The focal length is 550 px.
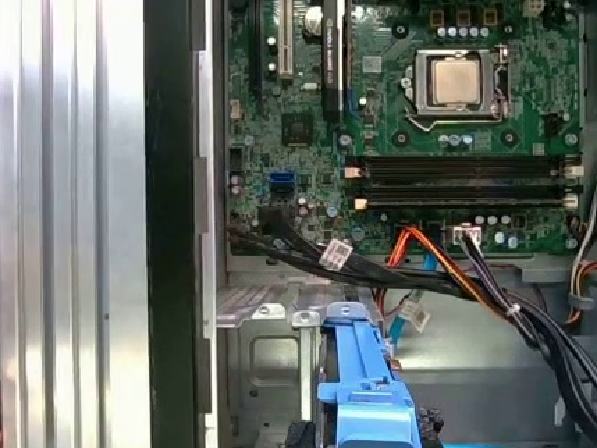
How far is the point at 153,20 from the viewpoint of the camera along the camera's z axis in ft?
0.743

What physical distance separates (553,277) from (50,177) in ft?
1.206

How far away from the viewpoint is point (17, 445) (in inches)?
16.35

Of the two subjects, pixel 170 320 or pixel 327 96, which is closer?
pixel 170 320

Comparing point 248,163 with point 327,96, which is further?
point 248,163

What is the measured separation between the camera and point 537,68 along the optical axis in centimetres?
37.0

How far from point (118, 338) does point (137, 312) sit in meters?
0.024

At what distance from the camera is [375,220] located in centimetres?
37.6

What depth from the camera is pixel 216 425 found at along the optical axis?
23.5 centimetres

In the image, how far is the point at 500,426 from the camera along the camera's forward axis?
1.287 feet

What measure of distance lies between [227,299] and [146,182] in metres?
0.105

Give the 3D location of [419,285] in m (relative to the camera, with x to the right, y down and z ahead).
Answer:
(0.071, 0.036, 0.321)

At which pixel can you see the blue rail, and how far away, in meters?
(366, 402), 0.126 meters

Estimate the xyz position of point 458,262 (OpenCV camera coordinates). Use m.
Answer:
(0.104, 0.025, 0.353)

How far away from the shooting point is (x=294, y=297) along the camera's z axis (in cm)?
31.2

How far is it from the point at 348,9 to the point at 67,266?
0.879 ft

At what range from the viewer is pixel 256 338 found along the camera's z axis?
398mm

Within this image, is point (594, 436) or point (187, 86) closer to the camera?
point (187, 86)
